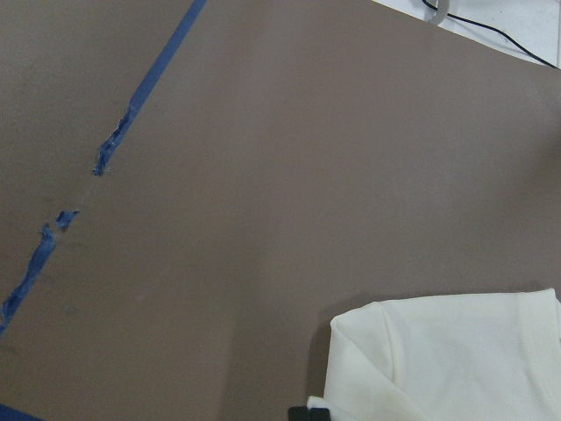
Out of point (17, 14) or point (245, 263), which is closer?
point (245, 263)

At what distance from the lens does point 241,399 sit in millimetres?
233

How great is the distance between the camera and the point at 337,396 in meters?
0.221

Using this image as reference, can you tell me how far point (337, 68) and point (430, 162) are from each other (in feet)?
0.357

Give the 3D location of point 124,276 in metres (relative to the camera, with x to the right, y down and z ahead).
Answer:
(-0.096, 0.039, 0.249)

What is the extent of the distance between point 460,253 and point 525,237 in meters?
0.058

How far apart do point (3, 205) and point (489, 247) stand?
13.02 inches

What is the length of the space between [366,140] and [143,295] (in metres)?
0.197

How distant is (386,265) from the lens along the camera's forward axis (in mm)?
281

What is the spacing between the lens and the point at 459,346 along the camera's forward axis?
0.267 m

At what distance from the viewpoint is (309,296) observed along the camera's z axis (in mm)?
264

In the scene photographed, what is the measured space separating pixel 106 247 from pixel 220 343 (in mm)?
92

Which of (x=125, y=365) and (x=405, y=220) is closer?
(x=125, y=365)

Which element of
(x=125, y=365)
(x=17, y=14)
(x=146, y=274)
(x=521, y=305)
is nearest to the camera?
(x=125, y=365)

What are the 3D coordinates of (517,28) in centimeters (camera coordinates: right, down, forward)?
(32.7, -25.5, 56.1)

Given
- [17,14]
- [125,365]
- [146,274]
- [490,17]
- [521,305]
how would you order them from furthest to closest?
[490,17]
[17,14]
[521,305]
[146,274]
[125,365]

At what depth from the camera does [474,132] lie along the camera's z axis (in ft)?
1.111

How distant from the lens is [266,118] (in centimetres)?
31.0

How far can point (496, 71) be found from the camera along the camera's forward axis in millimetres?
371

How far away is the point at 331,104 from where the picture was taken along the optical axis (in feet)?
1.067

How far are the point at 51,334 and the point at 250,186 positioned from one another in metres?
0.150

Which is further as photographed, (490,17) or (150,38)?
(490,17)

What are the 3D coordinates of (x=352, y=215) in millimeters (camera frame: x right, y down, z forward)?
(51, 2, 291)
